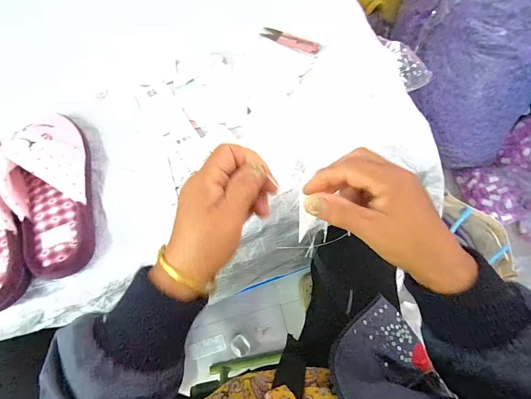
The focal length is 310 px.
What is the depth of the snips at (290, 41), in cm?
52.1
